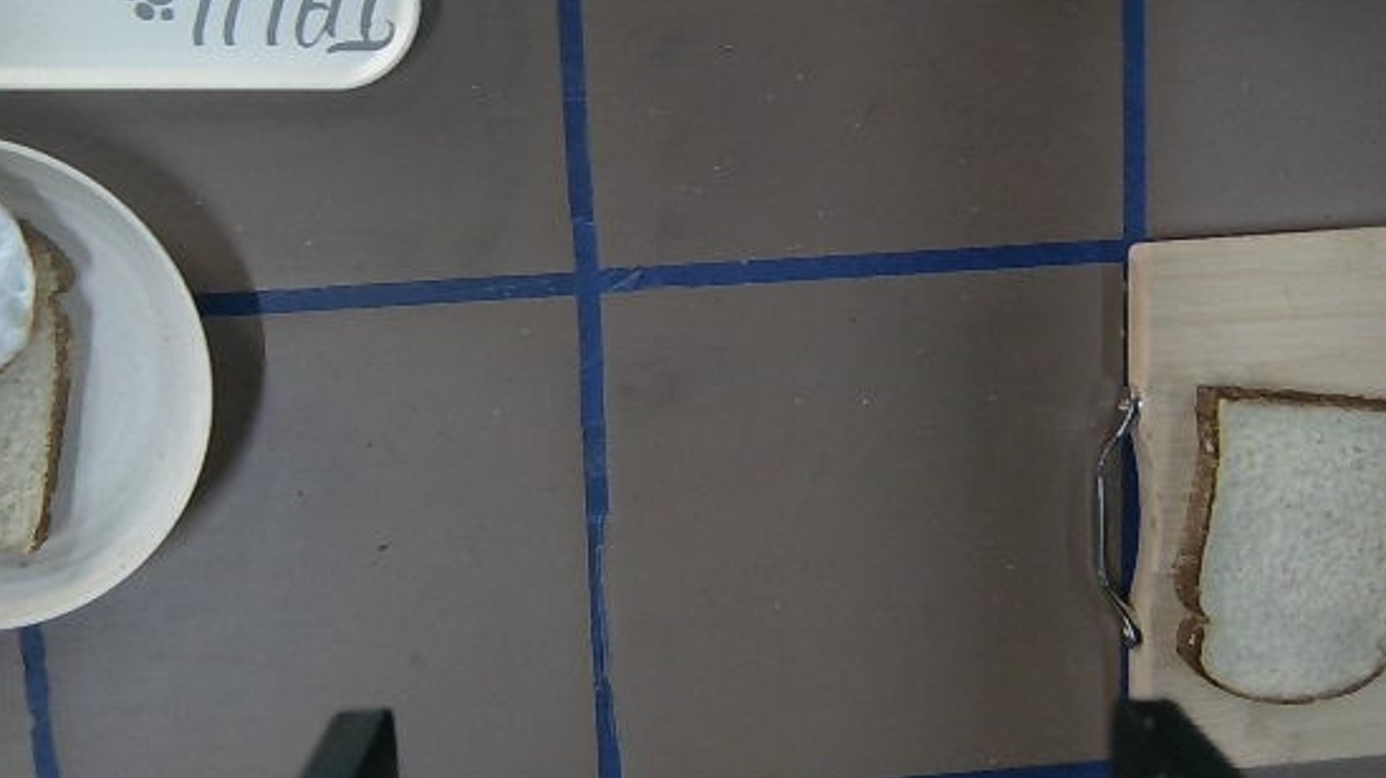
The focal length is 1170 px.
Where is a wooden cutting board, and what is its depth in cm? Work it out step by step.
Location: (1346, 311)
Opposite edges: (1295, 233), (1295, 759)
Apparent size = 759 − 233 = 526 px
Actual size ≈ 23.7 cm
Distance from the camera = focal length × actual size / apparent size = 1170 × 23.7 / 526 = 52.7 cm
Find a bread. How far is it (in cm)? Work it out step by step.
Location: (1319, 483)
Opposite edges: (1288, 701), (1324, 395)
Apparent size = √((1324 − 1288)² + (701 − 395)²) = 308 px
Actual size ≈ 13.5 cm
Distance from the camera = focal length × actual size / apparent size = 1170 × 13.5 / 308 = 51.3 cm
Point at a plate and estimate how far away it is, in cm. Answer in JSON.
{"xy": [140, 362], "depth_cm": 48.6}
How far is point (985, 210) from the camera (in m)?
0.50
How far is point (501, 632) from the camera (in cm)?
51.1
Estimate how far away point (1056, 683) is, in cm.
52.7
